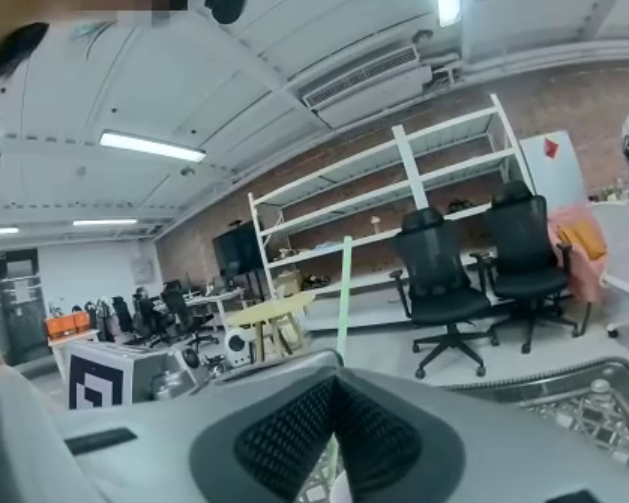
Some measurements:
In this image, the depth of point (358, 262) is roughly 2.5 metres.
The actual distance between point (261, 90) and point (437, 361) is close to 2.8 metres.
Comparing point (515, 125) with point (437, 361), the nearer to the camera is point (437, 361).
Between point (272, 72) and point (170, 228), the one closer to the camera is point (272, 72).
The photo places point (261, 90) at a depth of 2.0 metres.
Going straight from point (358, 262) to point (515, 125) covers 2.3 metres.
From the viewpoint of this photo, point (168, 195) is 3.6 metres away.
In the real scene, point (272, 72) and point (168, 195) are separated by 3.0 metres, point to point.
